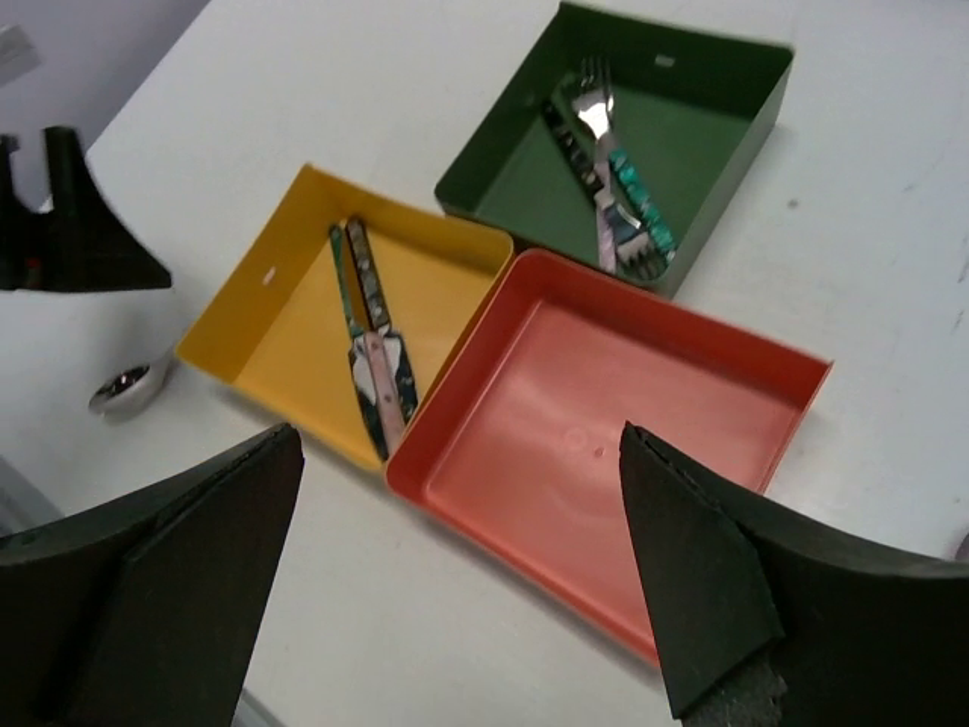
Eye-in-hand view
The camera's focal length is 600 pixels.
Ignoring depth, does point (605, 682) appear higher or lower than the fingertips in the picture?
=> lower
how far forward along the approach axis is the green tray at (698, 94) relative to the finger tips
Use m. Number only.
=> 0.378
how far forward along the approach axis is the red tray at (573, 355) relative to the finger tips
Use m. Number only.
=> 0.194
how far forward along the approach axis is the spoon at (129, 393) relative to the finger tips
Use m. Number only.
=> 0.214
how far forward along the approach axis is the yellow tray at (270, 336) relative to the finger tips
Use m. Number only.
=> 0.256
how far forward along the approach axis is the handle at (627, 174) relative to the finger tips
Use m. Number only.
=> 0.320
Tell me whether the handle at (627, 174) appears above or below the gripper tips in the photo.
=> above
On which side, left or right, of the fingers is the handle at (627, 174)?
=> right
